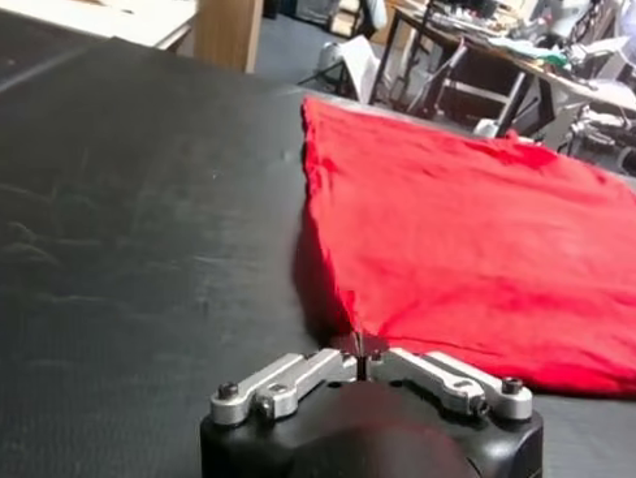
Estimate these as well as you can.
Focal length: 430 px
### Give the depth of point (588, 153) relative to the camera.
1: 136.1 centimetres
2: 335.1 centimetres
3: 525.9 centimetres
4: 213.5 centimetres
2

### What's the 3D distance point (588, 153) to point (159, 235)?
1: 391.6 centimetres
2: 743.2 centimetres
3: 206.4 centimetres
1

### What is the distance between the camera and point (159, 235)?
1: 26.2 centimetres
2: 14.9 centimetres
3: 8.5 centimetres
1

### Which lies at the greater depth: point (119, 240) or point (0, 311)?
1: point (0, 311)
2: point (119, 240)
2

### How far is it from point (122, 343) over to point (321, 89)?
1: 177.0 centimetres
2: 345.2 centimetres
2

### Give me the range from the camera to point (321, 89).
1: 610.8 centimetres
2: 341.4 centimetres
2

